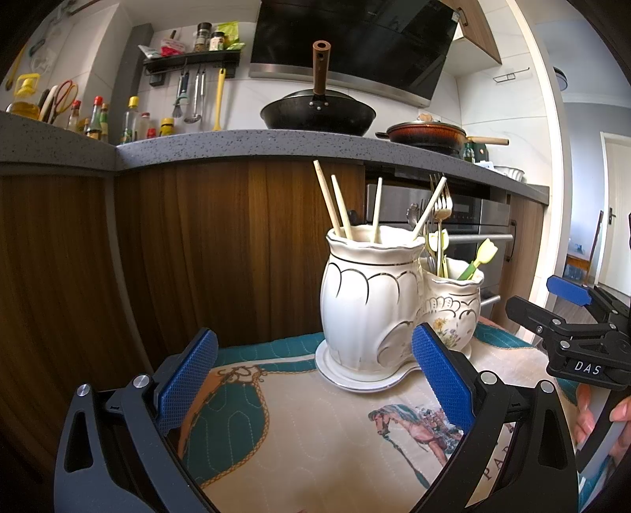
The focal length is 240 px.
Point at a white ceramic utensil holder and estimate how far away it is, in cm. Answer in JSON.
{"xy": [371, 293], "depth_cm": 17.3}
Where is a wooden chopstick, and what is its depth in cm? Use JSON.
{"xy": [338, 198], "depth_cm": 22.6}
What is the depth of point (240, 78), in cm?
75.2
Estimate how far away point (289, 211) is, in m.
0.41
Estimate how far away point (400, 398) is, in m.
0.20
